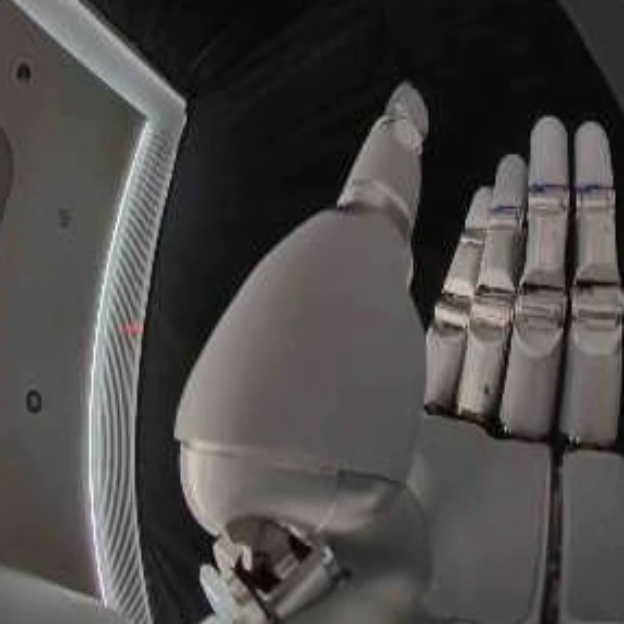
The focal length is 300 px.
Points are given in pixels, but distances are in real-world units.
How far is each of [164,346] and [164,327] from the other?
74 millimetres

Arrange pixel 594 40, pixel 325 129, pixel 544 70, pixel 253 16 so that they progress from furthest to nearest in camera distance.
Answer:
pixel 253 16, pixel 325 129, pixel 544 70, pixel 594 40

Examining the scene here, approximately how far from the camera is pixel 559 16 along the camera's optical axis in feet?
1.433

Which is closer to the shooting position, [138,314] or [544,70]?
[544,70]

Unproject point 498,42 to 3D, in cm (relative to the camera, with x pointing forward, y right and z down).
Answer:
(55.7, 49.8, -60.4)

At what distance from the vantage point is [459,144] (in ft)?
2.016

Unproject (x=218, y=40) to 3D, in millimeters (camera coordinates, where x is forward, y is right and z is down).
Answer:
(1336, -596, -1144)

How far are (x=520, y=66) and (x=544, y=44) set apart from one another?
0.101 metres

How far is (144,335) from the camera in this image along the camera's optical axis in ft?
4.817

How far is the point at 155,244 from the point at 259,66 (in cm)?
91.7

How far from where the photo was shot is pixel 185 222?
4.468ft

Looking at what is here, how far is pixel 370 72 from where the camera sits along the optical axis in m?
0.819

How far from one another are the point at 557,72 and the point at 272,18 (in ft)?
4.545

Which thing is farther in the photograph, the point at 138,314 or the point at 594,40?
the point at 138,314

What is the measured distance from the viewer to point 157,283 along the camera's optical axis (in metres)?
1.457

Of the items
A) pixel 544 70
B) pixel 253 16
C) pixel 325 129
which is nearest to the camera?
pixel 544 70

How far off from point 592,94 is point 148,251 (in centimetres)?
190.9

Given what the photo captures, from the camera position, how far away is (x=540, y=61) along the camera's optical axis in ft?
1.582

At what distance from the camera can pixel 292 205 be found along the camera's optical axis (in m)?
0.933

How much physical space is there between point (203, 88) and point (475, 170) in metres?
1.695

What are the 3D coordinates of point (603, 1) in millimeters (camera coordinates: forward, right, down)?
(106, 249, -220)

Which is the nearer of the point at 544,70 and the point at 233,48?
the point at 544,70

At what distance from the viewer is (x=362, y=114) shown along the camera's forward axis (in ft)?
2.673
